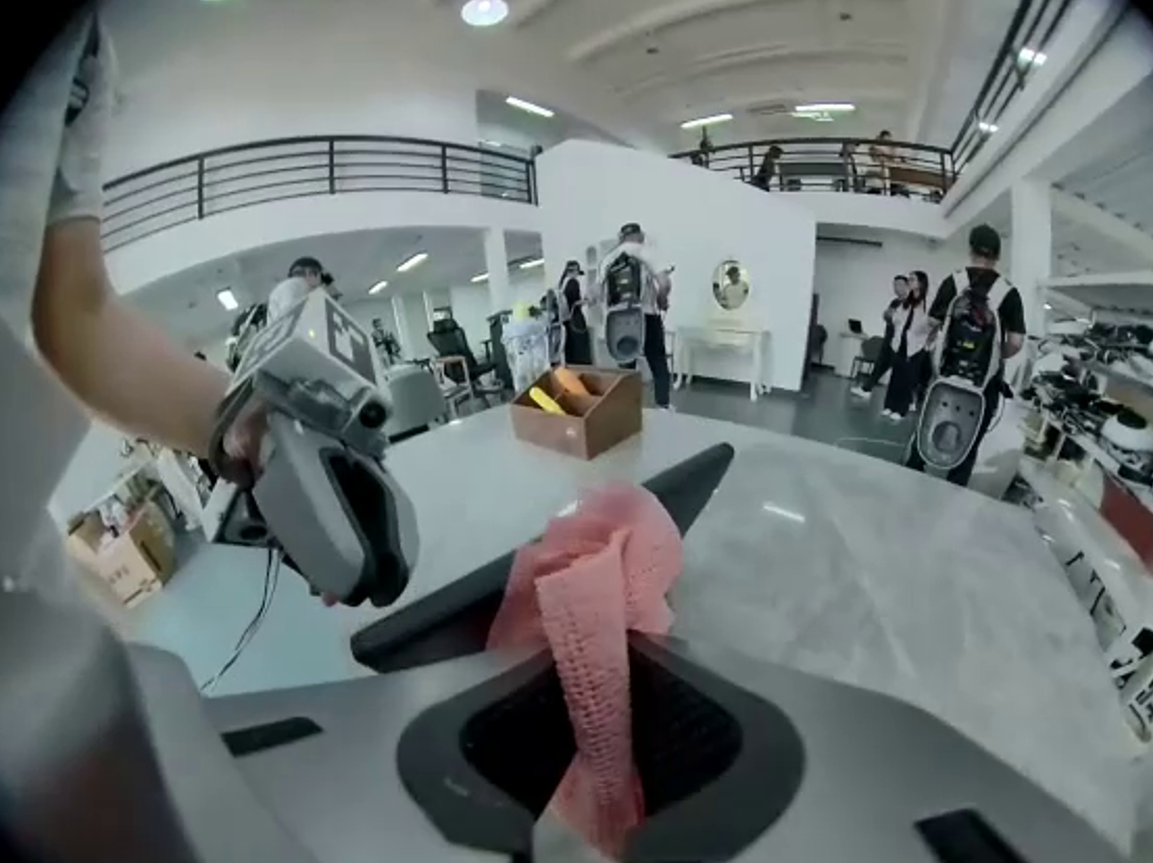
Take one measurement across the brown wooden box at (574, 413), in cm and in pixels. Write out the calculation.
Actual span ≈ 24.0 cm
Edges: (511, 413), (641, 413)
Span in pixels = 641 - 511 = 130 px
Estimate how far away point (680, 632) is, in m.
0.236
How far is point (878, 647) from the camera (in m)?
0.195
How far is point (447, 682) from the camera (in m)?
0.064
